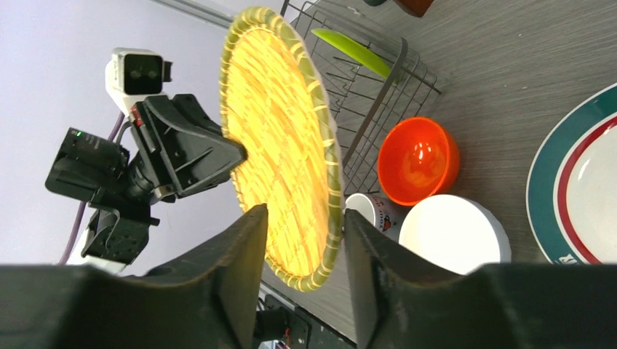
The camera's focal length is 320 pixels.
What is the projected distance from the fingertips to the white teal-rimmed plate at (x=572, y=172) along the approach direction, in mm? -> about 103 millimetres
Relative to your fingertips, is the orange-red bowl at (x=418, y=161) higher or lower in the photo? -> higher
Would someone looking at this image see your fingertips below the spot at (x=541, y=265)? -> no
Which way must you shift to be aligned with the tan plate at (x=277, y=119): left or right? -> left
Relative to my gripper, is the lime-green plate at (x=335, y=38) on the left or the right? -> right
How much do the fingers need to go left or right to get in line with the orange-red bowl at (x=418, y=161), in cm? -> right 14.7 centimetres
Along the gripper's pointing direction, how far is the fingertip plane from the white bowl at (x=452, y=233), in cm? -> about 8.5 centimetres
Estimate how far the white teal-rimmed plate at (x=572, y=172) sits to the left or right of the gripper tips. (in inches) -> right 9.6 inches
